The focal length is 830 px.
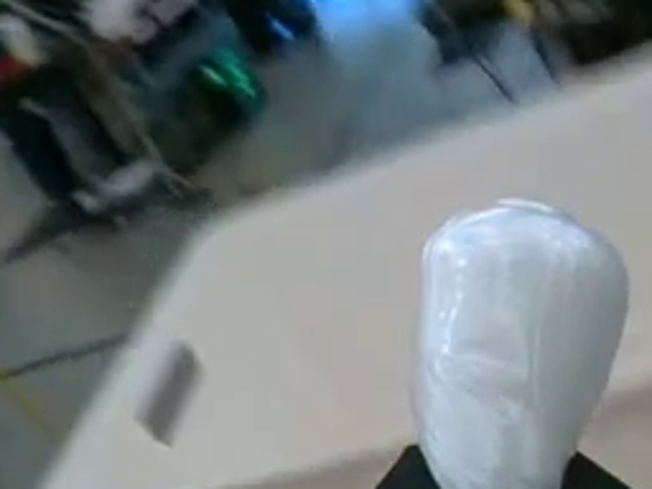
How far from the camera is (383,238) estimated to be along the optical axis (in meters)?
0.580

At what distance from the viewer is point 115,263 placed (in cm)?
395.0

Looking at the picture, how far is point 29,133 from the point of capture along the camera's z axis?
4.284m

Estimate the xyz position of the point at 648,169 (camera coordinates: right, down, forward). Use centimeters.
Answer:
(20.5, -4.8, 51.5)

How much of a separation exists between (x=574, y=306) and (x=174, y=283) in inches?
19.04

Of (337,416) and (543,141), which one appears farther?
(337,416)

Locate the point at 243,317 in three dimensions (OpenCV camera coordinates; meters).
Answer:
(-0.058, 0.053, 0.595)

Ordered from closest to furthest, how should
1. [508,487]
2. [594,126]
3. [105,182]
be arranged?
1. [508,487]
2. [594,126]
3. [105,182]

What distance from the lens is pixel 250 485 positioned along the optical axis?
32.4 centimetres

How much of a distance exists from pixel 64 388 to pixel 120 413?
9.084 feet

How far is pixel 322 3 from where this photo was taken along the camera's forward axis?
16.529ft

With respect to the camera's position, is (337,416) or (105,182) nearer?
(337,416)

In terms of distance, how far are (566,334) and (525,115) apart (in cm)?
45.6

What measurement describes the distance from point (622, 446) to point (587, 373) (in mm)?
223

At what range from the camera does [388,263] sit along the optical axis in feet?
1.927

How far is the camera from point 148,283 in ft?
11.631

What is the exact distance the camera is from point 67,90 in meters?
4.275

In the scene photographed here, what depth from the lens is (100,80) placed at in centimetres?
428.7

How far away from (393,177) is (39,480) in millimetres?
2370

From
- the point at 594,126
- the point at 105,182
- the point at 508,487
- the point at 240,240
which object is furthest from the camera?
the point at 105,182

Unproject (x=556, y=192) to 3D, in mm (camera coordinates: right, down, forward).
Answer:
(152, -34, 535)

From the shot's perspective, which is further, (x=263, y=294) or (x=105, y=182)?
(x=105, y=182)
